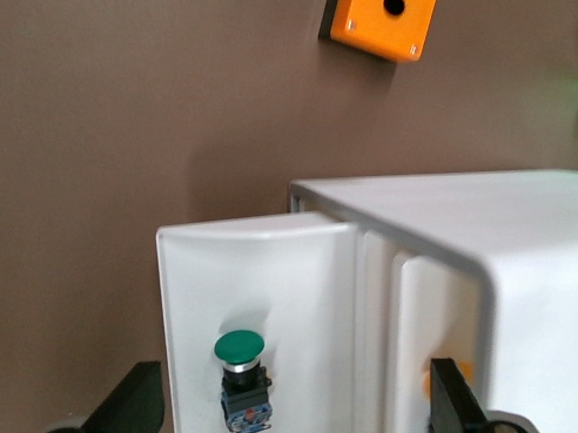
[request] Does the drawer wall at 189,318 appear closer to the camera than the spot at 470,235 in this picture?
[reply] No
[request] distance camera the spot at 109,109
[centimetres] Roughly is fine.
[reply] I'd say 39 centimetres.
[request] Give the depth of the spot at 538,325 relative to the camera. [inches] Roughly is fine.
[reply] Roughly 8 inches.
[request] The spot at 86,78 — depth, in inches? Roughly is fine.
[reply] Around 15 inches.
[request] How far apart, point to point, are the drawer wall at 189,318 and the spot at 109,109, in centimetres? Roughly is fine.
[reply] roughly 19 centimetres
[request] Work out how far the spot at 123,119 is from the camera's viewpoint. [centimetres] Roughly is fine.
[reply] Approximately 40 centimetres.
